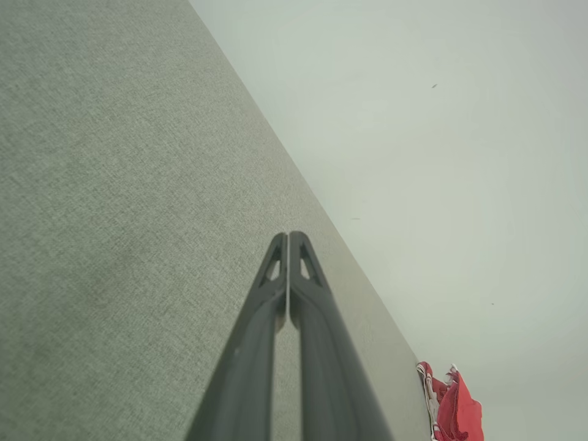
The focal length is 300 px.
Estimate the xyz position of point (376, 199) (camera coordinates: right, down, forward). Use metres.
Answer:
(0.186, -0.045, 0.674)

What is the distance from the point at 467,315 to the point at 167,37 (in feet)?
3.01

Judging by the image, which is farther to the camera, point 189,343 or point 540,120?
point 540,120

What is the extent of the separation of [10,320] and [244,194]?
8.44 inches

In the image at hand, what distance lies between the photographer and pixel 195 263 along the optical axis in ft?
0.68

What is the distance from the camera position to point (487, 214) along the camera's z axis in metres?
0.67

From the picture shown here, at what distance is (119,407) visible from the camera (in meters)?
0.14

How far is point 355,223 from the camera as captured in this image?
0.71m

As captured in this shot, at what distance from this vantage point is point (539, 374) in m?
0.90

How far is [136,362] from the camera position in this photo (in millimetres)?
150

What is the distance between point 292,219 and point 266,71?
0.33m

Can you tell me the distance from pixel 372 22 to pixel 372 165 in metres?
0.25

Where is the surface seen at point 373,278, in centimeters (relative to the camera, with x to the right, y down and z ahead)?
(21.0, 15.4, 78.0)

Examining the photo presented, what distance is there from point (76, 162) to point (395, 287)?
77.0cm

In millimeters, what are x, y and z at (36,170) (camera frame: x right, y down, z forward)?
(-131, -26, 144)

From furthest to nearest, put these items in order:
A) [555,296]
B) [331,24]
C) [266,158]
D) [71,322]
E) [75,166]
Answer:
[555,296] → [331,24] → [266,158] → [75,166] → [71,322]

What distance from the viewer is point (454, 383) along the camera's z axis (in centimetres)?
56.7

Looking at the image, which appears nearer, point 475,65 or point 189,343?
point 189,343

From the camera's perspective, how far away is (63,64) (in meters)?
0.19

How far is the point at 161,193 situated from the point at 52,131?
0.232 feet

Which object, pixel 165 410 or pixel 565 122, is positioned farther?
pixel 565 122

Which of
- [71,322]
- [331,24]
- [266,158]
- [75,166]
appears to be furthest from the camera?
[331,24]

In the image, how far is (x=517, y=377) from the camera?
92.8 centimetres
